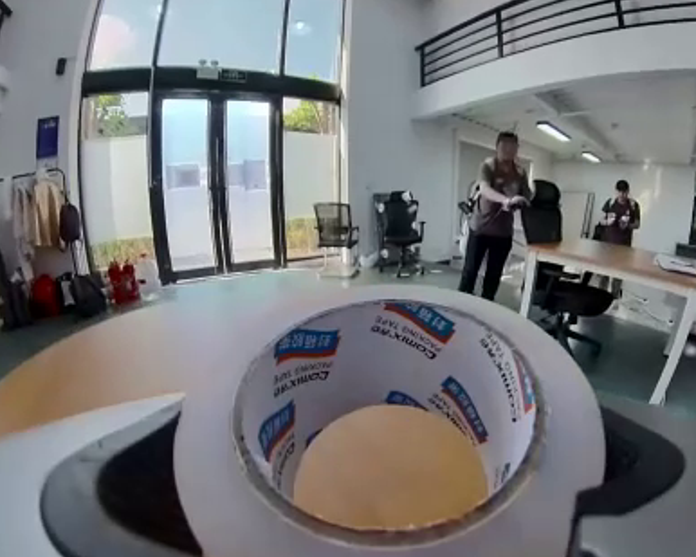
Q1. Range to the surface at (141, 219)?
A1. Looks like 285.5 centimetres.

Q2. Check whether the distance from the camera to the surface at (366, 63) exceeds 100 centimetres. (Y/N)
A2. Y

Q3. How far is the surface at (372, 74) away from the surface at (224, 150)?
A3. About 229.1 centimetres apart.

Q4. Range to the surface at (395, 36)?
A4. The camera is 321.4 centimetres from the surface at (395, 36).

